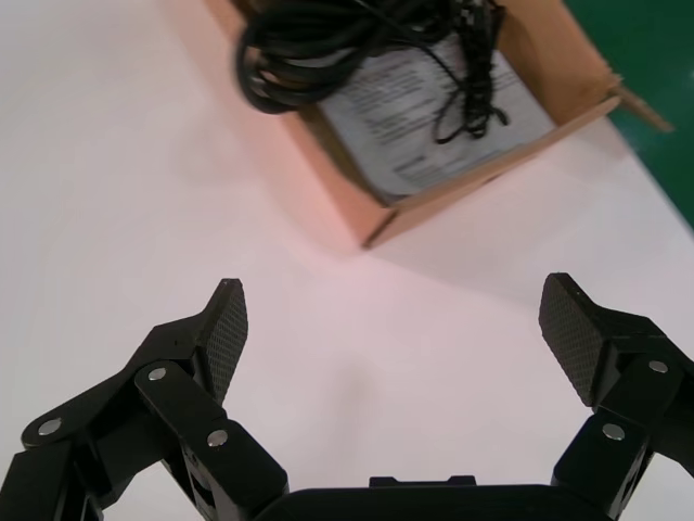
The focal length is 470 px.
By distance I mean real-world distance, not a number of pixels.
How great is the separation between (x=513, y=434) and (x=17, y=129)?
0.990 feet

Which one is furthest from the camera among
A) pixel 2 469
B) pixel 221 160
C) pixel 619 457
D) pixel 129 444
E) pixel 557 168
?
pixel 557 168

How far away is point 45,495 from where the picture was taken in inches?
2.91

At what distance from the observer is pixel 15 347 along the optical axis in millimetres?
207

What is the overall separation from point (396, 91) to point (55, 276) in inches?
8.42

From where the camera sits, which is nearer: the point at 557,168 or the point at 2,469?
the point at 2,469

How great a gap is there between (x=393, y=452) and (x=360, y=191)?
0.435ft

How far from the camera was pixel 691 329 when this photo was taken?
0.316 m

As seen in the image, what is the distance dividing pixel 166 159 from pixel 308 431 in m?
0.158

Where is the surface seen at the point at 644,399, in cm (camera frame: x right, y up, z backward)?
(5.6, -2.6, -8.6)

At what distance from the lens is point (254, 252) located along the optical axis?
25.0cm

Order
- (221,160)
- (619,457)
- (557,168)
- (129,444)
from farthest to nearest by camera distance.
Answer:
(557,168)
(221,160)
(129,444)
(619,457)

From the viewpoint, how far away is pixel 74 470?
0.270ft

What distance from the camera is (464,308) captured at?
0.900 ft

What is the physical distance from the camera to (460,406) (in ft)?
0.835

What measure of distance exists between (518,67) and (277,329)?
0.824 ft

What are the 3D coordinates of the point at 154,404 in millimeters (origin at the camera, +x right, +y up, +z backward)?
(-37, -28, -91)

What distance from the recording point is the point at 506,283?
0.945 ft

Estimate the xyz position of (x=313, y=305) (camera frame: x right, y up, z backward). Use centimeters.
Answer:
(-1.7, -2.4, -25.0)

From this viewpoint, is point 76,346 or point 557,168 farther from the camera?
point 557,168

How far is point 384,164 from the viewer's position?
27.5 centimetres

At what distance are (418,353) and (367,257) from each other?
6.0cm

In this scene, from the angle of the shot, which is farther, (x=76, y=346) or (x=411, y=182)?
(x=411, y=182)
